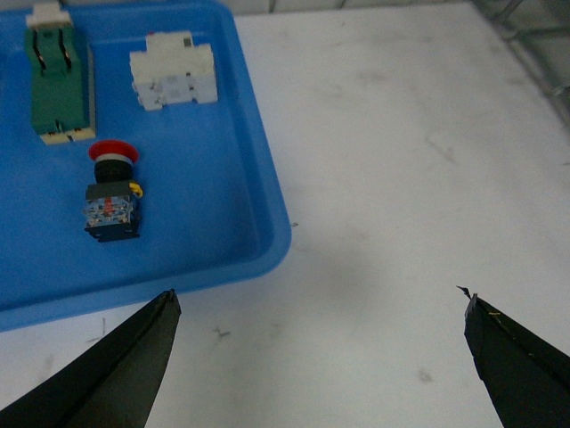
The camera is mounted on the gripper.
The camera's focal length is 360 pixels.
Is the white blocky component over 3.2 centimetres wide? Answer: yes
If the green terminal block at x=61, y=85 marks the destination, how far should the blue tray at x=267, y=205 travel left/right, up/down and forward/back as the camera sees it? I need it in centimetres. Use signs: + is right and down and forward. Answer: -18.5, -10.9, +3.5
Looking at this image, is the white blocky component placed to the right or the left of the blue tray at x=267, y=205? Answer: left
